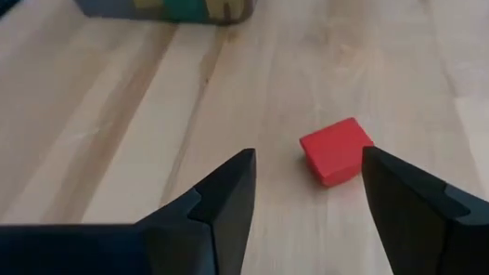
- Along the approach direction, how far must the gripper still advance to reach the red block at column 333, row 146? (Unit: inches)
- 2.5 inches
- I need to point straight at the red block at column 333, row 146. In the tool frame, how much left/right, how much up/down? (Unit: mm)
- right 23 millimetres, down 27 millimetres
